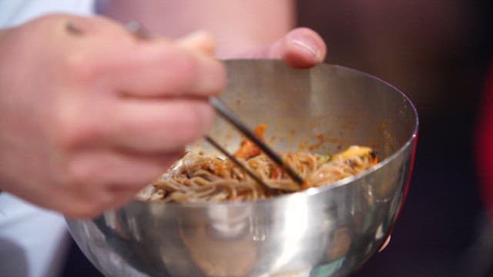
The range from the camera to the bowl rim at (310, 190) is 55.7 centimeters.
